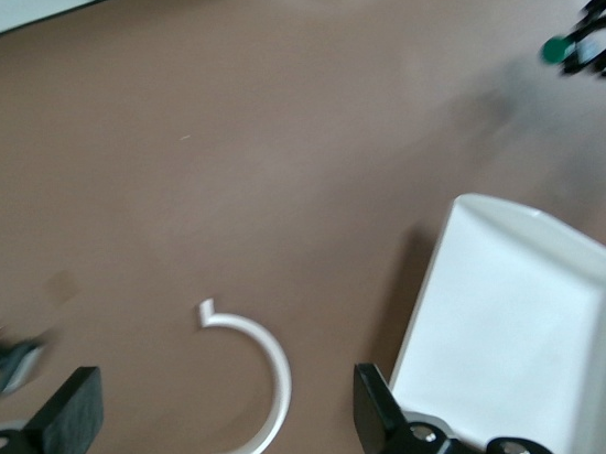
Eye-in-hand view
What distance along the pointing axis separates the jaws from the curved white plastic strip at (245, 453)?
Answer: The remaining forward travel before the fingers are even with the curved white plastic strip at (245, 453) is 27.5 cm.
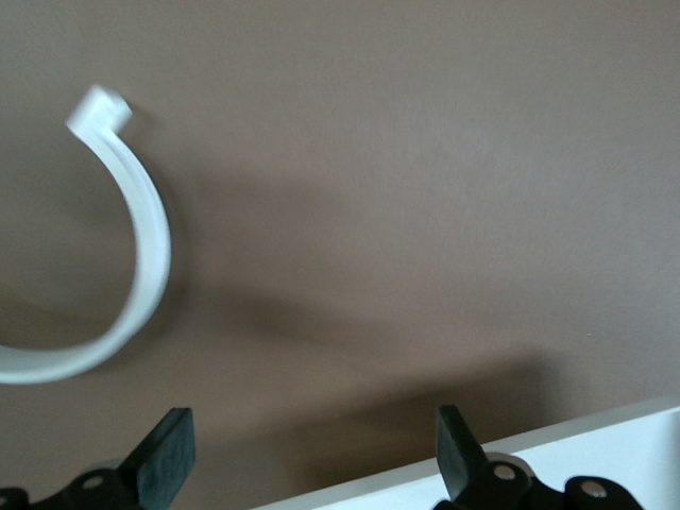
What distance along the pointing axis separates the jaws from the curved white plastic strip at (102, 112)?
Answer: The remaining forward travel before the fingers are even with the curved white plastic strip at (102, 112) is 5.4 cm.
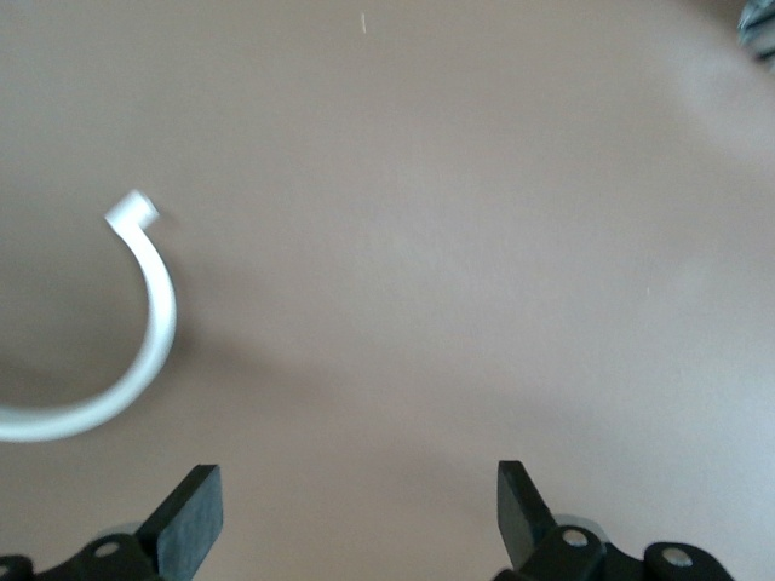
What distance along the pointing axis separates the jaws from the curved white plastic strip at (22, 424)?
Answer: The remaining forward travel before the fingers are even with the curved white plastic strip at (22, 424) is 13.1 cm.
